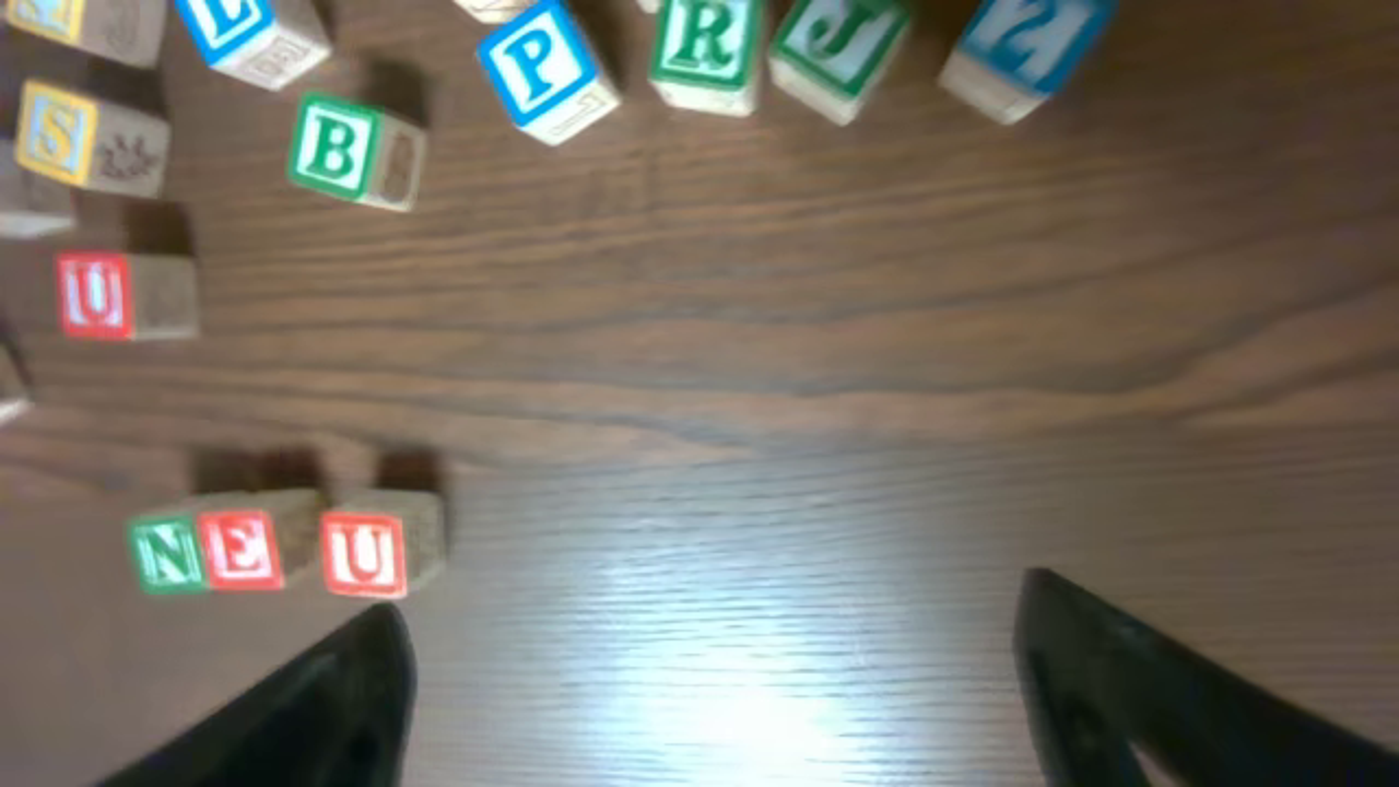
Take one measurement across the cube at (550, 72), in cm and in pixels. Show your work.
Actual span ≈ 3.1 cm
Edge pixels: (503, 101), (589, 49)
Span in pixels = √((589 - 503)² + (101 - 49)²) = 100 px
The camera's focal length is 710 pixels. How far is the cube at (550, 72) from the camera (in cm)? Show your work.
Distance from the camera = focal length × actual span / span in pixels = 710 × 3.1 / 100 = 22.0 cm
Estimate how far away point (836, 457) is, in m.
0.25
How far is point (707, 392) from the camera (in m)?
0.25
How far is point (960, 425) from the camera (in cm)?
24.1
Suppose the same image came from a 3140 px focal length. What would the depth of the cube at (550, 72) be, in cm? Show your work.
Distance from the camera = focal length × actual span / span in pixels = 3140 × 3.1 / 100 = 97.3 cm
